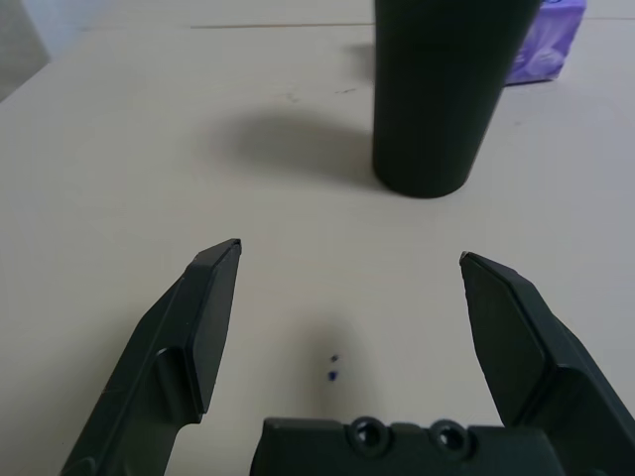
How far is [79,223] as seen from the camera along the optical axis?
23.6 cm

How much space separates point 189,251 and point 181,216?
0.030 meters

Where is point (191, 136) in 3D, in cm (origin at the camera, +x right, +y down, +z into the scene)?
(-9.4, -8.0, 29.4)

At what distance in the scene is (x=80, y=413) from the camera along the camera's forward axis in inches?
6.20

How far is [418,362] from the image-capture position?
0.543 feet

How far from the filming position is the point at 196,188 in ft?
0.827

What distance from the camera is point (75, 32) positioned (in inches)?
18.42

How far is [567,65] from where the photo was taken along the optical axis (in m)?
0.336

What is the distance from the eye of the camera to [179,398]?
8.5cm

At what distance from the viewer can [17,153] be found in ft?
0.961

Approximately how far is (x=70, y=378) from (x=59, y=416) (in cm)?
1.6

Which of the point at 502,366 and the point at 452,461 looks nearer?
the point at 452,461

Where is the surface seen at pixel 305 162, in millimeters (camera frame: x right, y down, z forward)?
(-8, -54, 265)

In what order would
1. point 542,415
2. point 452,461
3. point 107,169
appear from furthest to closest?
1. point 107,169
2. point 542,415
3. point 452,461

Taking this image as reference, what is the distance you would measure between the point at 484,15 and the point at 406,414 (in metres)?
0.164

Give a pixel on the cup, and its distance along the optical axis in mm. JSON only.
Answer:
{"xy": [446, 89], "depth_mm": 186}

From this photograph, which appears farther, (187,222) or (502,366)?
(187,222)

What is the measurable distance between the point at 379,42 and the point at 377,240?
9.9cm
